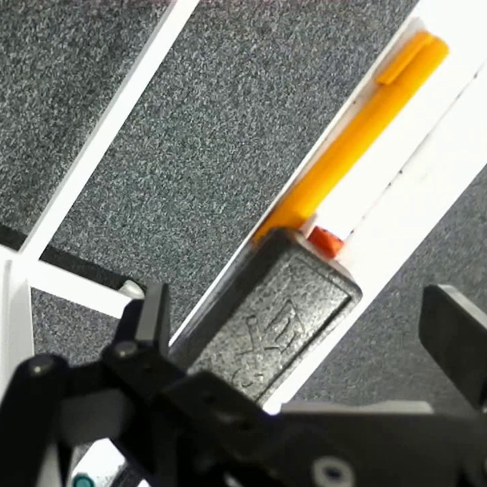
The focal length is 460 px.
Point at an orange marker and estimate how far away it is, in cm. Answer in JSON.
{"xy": [358, 136], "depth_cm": 23.9}
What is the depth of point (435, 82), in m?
0.250
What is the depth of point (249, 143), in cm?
110.8
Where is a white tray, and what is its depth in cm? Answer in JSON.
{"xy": [442, 170], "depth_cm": 26.6}
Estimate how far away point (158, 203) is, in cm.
109.3
